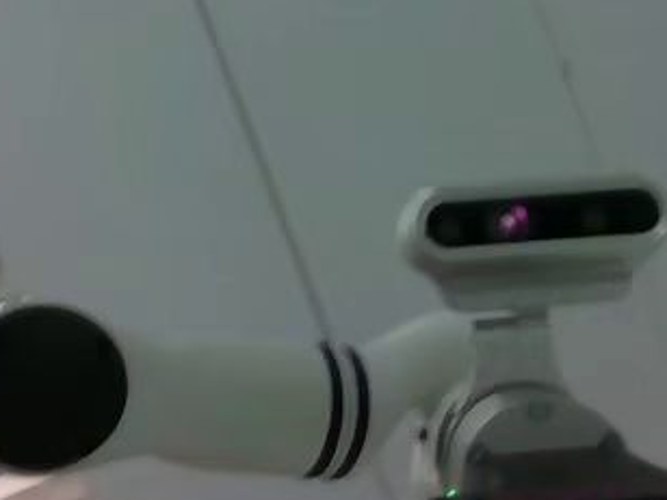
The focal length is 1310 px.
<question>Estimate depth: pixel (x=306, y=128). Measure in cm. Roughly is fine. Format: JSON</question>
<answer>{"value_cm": 135}</answer>
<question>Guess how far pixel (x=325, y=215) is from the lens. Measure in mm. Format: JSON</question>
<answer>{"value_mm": 1360}</answer>
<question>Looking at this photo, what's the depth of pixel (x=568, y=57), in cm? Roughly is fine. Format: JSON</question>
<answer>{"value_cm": 127}</answer>
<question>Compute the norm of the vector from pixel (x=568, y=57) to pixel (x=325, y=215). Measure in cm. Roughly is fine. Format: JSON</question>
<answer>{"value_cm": 30}</answer>
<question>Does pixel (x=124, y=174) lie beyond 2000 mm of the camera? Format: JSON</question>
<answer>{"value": false}</answer>
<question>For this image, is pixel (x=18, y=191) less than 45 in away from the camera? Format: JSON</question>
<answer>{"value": false}</answer>
